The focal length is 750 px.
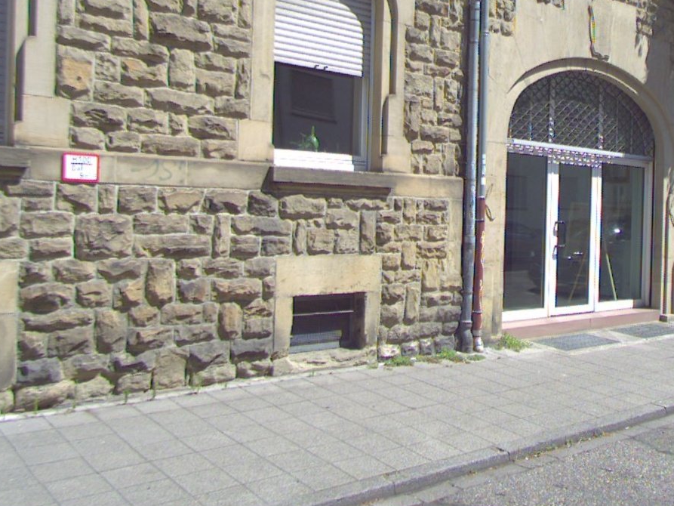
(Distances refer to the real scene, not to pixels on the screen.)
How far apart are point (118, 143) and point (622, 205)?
317 inches

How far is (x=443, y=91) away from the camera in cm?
766

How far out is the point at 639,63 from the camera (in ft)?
31.8

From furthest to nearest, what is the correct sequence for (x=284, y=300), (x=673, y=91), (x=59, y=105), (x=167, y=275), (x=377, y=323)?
(x=673, y=91) → (x=377, y=323) → (x=284, y=300) → (x=167, y=275) → (x=59, y=105)

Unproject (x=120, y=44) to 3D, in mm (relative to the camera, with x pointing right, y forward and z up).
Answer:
(-1611, 5797, 1516)

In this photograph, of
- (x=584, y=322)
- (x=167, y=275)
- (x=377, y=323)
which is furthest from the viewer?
(x=584, y=322)

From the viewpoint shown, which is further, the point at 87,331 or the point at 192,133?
the point at 192,133

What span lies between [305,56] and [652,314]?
21.0 ft

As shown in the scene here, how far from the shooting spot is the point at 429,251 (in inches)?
301

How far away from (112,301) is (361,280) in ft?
7.52

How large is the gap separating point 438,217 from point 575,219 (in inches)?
144

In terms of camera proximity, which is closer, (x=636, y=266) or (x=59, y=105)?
(x=59, y=105)

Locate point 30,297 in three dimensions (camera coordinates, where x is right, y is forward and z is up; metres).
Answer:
(-2.11, 5.54, -0.29)

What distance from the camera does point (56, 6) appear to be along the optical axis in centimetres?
554

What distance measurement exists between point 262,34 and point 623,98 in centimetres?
580

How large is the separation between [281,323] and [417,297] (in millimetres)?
1568

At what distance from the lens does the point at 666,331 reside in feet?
30.8

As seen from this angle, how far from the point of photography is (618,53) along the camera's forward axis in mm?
9446

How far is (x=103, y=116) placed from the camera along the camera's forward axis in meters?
5.76

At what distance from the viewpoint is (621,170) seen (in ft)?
37.3

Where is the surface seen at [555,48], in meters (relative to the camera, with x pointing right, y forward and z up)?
(2.65, 8.70, 2.37)

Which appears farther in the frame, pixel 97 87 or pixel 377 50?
pixel 377 50

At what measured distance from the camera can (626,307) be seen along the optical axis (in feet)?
33.3
